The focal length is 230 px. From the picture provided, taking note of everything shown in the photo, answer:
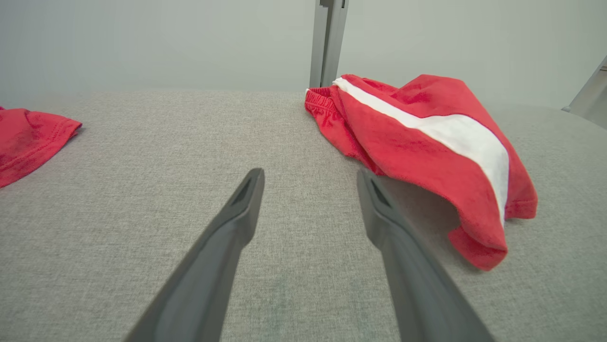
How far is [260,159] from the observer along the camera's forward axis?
23.6 centimetres

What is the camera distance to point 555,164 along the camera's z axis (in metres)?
0.274

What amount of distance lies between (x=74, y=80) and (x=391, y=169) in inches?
32.63

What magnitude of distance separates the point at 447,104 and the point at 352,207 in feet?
0.408

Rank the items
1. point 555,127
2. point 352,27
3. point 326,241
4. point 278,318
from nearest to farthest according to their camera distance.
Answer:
point 278,318, point 326,241, point 555,127, point 352,27

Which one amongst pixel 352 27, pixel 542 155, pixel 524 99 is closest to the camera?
pixel 542 155

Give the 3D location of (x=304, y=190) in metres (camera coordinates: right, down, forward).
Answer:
(0.001, 0.023, 0.209)

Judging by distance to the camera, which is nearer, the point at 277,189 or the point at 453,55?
the point at 277,189

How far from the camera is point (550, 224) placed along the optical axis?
0.660ft

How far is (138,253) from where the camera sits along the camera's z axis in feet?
0.517

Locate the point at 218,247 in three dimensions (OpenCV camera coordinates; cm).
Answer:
(-2.6, 2.5, 6.9)

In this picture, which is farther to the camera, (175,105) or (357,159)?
(175,105)

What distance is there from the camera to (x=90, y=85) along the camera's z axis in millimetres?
599

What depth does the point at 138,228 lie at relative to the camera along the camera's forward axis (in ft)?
0.562

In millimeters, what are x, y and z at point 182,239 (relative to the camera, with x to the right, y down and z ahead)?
(-89, 55, 168)

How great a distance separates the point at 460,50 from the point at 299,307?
812 mm

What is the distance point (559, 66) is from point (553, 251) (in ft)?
3.063

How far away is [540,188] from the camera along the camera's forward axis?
9.31 inches

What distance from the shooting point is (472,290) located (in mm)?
156

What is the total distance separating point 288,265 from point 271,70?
0.590 metres

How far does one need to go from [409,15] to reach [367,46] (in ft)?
0.415

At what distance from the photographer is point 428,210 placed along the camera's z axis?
0.202m

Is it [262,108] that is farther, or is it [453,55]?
[453,55]
